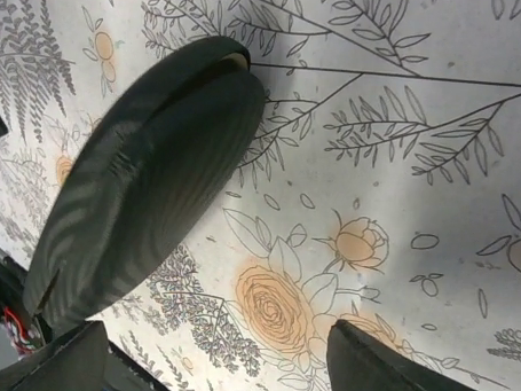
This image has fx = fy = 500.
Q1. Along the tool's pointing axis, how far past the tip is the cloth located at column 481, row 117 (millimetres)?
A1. about 15 millimetres

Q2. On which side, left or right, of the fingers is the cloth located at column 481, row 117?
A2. right

